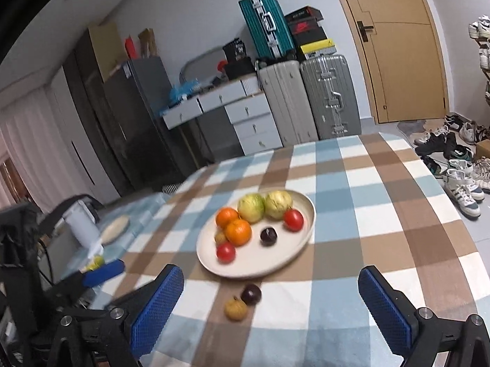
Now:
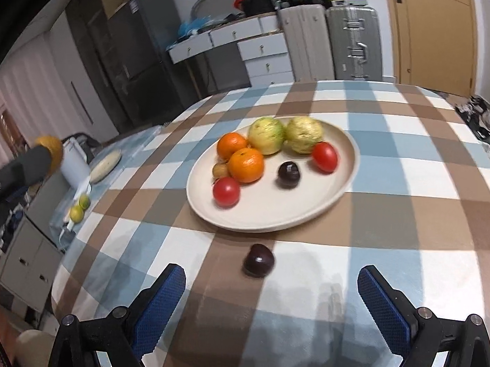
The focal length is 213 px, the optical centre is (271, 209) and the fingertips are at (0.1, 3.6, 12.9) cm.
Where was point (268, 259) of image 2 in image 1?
[257, 292]
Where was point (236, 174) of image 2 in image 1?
[232, 239]
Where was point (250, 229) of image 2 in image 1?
[244, 276]
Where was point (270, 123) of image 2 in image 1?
[253, 198]
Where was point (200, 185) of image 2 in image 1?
[206, 248]
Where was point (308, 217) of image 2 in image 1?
[282, 263]
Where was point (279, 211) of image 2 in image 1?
[263, 261]
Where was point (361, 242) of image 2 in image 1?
[320, 276]
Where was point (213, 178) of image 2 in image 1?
[215, 243]
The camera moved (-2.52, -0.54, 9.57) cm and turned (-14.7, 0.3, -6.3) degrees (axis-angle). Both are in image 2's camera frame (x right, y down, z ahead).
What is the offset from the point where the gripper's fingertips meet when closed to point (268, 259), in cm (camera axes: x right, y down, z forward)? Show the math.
Match in image 1: (257, 292)
Lens distortion: too large to triangulate
Depth by eye ≈ 17.0 cm
Right of the camera = (x - centre x) * depth / focal length = (268 - 271) * 17.0 / 213 = -0.2 cm
Down from the camera = (y - centre y) * depth / focal length = (259 - 209) * 17.0 / 213 = 4.0 cm
Offset = (right, down, depth) - fingertips = (-0.2, 4.0, 17.0) - (0.1, 3.6, 12.9) = (-0.3, 0.4, 4.1) cm
Between the fingers? no
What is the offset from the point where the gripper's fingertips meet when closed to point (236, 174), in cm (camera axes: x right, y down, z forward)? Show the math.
Match in image 1: (232, 239)
Lens distortion: small
Without the rotation = (232, 239) rotated by (14.7, -0.3, 6.3) degrees = (231, 180)
Parallax in y = 180 - 174 = 6 px, too small to triangulate
Depth by eye ≈ 24.2 cm
Right of the camera = (x - centre x) * depth / focal length = (236 - 271) * 24.2 / 213 = -4.0 cm
Down from the camera = (y - centre y) * depth / focal length = (174 - 209) * 24.2 / 213 = -4.0 cm
Offset = (right, down, depth) - fingertips = (-4.0, -4.0, 24.2) - (0.1, 3.6, 12.9) = (-4.1, -7.6, 11.3) cm
Between the fingers? no
